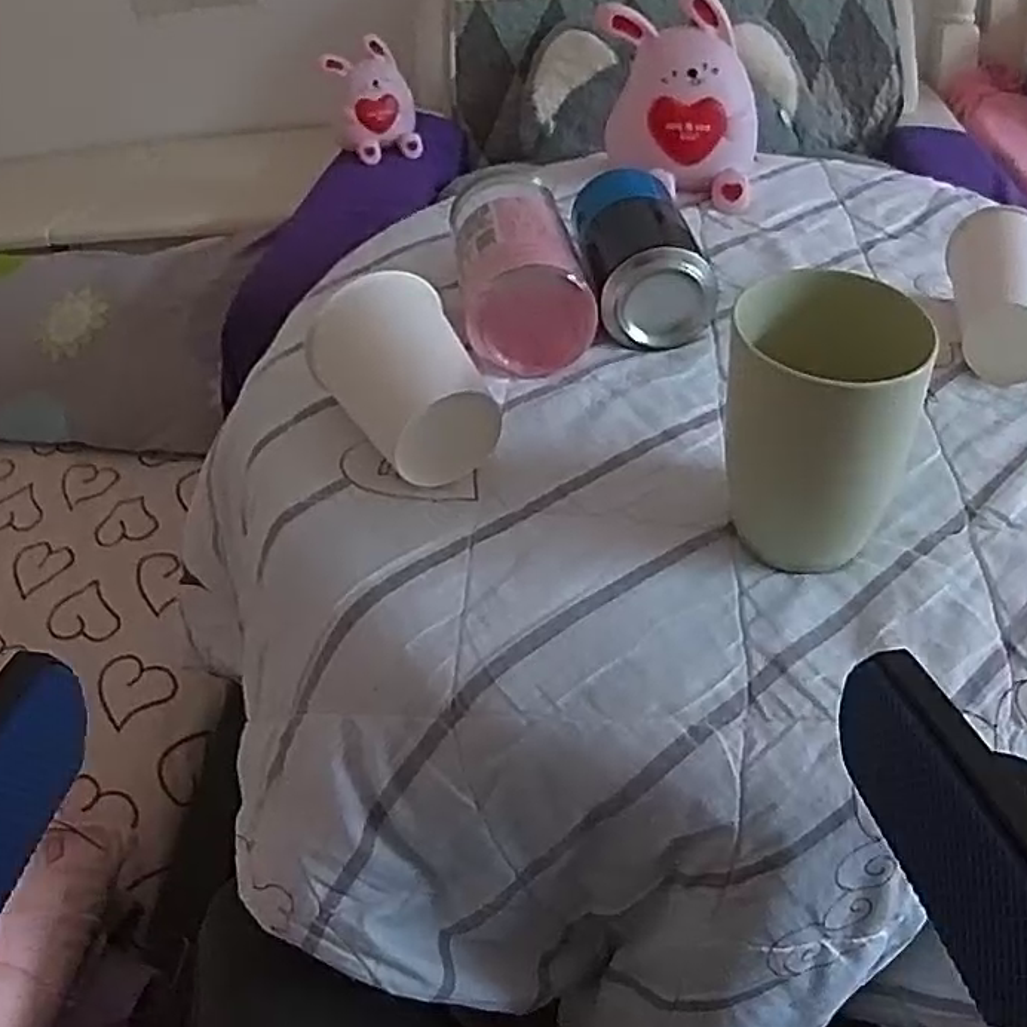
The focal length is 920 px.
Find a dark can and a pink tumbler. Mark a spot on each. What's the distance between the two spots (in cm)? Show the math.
Dark can: at (653, 285), depth ≈ 46.7 cm
Pink tumbler: at (530, 312), depth ≈ 46.2 cm
Gap in the image plane ≈ 6.7 cm
Depth gap = 46.7 - 46.2 = 0.5 cm
Distance = sqrt(gap in the image plane^2 + depth gap^2) = sqrt(6.7^2 + 0.5^2) = 6.7 cm
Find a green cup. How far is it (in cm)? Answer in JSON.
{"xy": [834, 352], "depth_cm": 33.7}
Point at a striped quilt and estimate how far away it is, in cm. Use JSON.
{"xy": [537, 762], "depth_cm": 31.2}
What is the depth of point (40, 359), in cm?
118.8
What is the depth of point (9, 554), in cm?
103.1
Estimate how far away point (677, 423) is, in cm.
43.3
